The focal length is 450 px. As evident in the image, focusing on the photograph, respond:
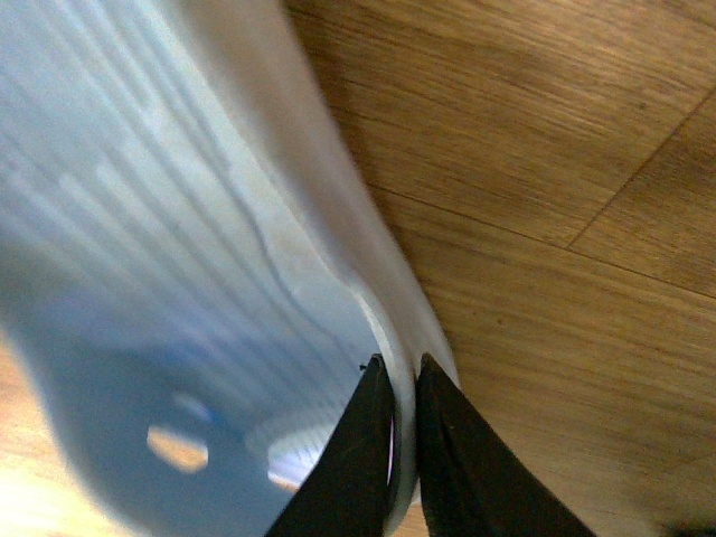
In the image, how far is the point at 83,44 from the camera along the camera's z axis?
89 millimetres

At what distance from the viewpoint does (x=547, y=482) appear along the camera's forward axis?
8.95 inches

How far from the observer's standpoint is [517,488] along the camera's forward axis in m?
0.063

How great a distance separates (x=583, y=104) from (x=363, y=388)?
6.8 cm

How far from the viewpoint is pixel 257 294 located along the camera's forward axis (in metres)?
0.128

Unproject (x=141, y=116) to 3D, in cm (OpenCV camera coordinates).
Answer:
(-4.8, -3.5, 9.9)

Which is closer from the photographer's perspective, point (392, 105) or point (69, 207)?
point (392, 105)

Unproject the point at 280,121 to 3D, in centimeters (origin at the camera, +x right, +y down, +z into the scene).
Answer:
(-1.6, -3.2, 9.4)

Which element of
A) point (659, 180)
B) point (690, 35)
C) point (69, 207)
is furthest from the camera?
point (69, 207)

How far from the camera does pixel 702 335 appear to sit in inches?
5.05

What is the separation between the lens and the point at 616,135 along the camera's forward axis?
8.8 centimetres

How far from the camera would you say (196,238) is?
0.388ft

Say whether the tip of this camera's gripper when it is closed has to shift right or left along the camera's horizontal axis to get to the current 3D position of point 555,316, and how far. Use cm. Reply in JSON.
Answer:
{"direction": "right", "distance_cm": 4.9}

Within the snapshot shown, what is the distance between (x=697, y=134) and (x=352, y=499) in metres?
0.091

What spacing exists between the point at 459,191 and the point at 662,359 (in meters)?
0.093

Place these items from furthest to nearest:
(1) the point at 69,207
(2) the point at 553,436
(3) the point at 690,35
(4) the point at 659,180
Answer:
(2) the point at 553,436
(1) the point at 69,207
(4) the point at 659,180
(3) the point at 690,35

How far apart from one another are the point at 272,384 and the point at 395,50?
4.64 inches

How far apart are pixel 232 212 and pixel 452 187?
0.054m

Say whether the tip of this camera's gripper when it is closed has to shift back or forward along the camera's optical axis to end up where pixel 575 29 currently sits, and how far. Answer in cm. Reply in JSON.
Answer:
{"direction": "back", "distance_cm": 2.7}

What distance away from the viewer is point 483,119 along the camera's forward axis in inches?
3.50

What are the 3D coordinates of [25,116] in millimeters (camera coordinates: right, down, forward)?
(-78, -37, 103)

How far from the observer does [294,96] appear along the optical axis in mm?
91

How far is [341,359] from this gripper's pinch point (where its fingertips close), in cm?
4.3

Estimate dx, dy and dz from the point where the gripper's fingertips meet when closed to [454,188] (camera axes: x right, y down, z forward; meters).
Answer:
(0.013, -0.041, 0.001)

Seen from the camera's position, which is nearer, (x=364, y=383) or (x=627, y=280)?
(x=364, y=383)

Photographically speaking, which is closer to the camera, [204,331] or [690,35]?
[690,35]

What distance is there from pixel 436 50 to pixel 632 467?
207 mm
